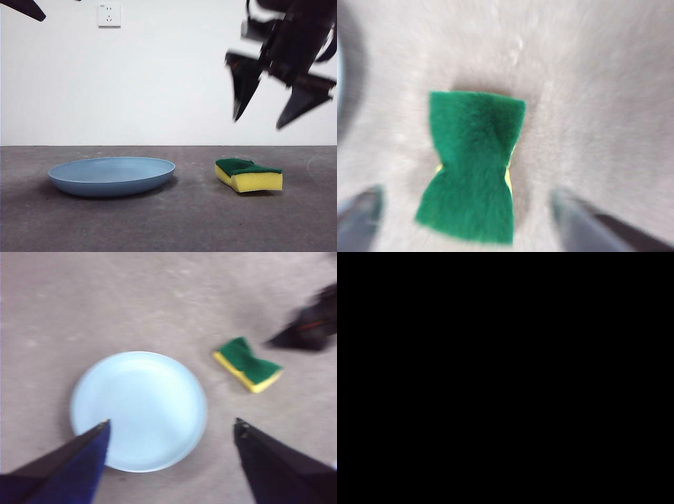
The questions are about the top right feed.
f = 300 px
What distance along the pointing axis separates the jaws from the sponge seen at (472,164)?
About 6.4 centimeters along the axis.
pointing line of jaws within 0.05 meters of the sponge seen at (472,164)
Yes
